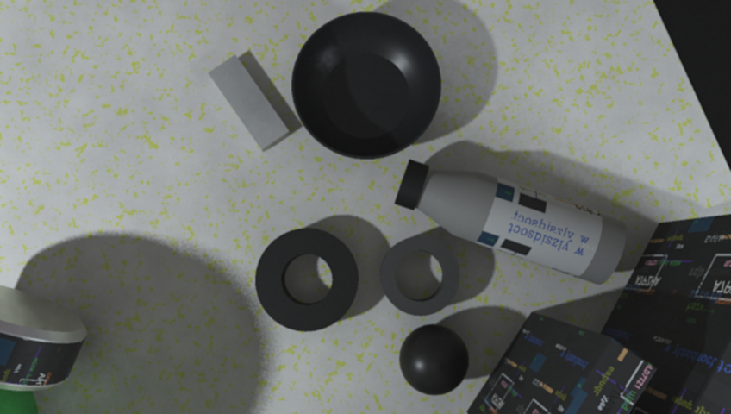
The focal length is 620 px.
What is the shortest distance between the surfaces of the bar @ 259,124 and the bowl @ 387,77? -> 0.015 m
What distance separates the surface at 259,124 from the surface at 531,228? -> 0.186 m
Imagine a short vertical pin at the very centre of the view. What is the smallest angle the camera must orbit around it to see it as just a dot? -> 5 degrees
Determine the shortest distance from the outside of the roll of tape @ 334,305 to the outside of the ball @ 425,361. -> 0.039 m
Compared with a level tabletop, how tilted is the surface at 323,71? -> 36 degrees
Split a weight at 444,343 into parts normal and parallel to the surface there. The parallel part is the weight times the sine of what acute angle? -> 37 degrees
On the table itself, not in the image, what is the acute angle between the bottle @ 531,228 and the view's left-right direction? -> 19 degrees
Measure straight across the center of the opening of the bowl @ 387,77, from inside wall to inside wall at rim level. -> 0.091 m
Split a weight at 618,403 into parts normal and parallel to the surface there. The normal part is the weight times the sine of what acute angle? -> 90 degrees
